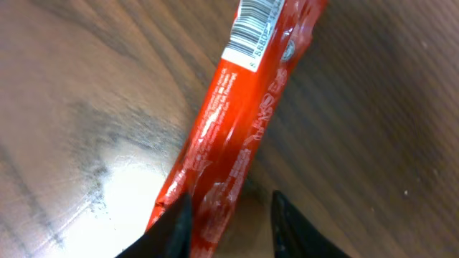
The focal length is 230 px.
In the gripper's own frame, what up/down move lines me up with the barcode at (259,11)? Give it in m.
Up: 0.075 m
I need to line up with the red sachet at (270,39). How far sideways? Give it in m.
Right: 0.016 m
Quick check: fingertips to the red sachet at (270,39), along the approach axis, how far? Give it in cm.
Approximately 1.9 cm
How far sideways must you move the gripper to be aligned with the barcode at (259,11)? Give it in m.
Right: 0.012 m
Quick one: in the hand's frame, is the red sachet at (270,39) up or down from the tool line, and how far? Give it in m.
Up: 0.065 m
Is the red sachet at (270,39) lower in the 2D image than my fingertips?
No
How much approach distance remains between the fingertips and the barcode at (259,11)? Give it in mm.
Approximately 24 mm
